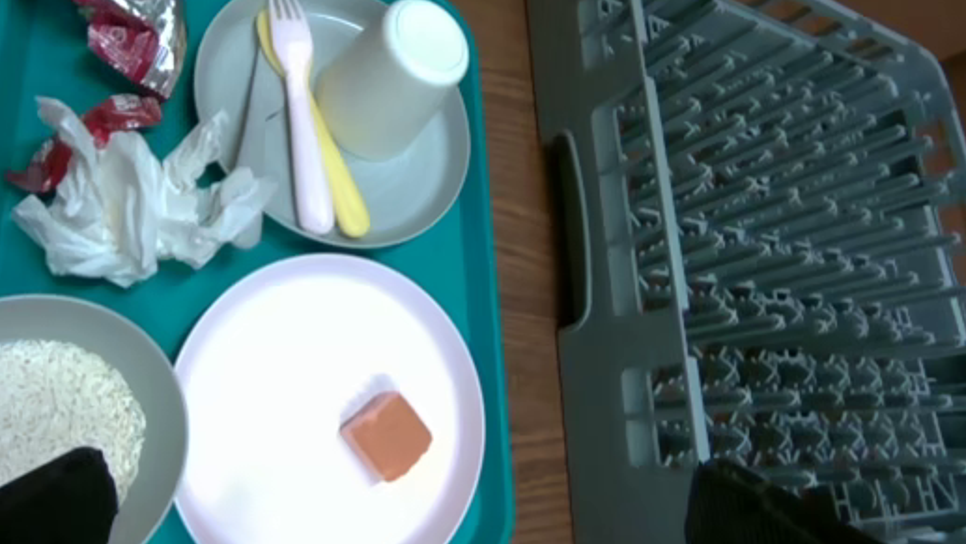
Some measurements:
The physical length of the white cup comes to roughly 4 inches.
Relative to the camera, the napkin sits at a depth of 11 inches.
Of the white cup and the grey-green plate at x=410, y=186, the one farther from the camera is the grey-green plate.
